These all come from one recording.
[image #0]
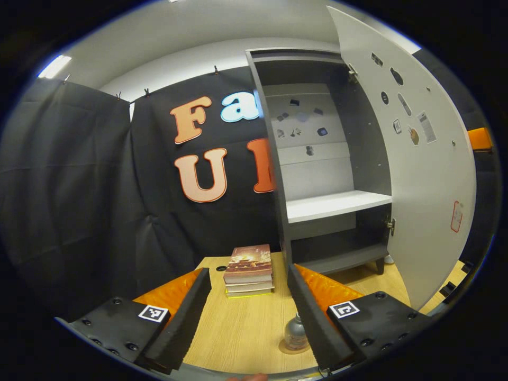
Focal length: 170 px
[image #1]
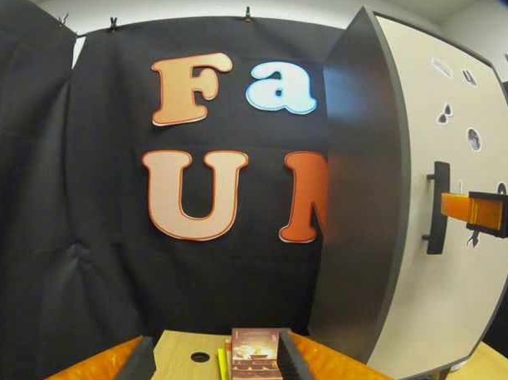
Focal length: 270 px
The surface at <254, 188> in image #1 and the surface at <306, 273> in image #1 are thirty-six centimetres apart.
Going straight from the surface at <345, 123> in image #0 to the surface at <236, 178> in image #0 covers sixty-three centimetres.
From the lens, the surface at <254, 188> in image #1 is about eighty-two centimetres away.
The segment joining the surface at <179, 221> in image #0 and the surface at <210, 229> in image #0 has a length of twenty-one centimetres.
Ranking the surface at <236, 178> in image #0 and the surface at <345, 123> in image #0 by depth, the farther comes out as the surface at <236, 178> in image #0.
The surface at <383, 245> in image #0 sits forty-four centimetres from the camera.
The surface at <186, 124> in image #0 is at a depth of ninety-two centimetres.
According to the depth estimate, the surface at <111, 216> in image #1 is eighty-one centimetres from the camera.
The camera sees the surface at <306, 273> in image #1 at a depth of eighty-two centimetres.
